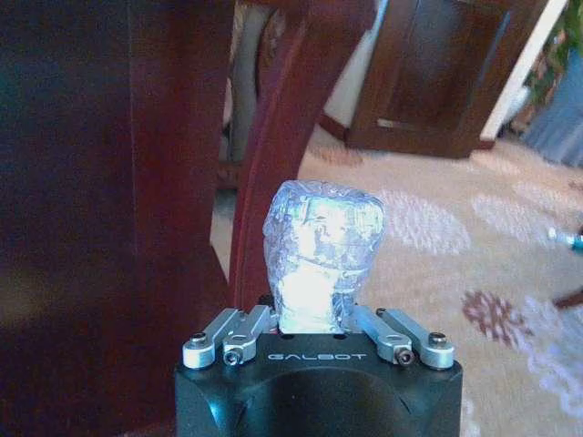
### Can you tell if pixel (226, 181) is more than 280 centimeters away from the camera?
no

